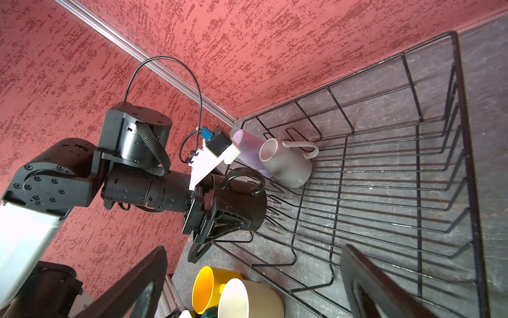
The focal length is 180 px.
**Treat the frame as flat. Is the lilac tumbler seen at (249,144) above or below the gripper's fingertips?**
Above

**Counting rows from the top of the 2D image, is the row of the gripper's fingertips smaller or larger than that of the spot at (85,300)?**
Smaller

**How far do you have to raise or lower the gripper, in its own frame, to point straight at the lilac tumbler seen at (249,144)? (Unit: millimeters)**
81 mm down

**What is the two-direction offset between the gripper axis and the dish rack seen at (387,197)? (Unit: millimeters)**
222 mm to the right and 99 mm down

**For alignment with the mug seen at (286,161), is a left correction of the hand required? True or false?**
False

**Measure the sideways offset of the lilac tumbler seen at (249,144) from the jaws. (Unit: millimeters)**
7 mm to the left

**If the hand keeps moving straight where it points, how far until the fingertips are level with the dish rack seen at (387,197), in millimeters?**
173 mm

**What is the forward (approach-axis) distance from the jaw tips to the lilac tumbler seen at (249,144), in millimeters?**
336 mm

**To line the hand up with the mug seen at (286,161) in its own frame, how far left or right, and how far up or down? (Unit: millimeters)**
70 mm to the right and 83 mm down

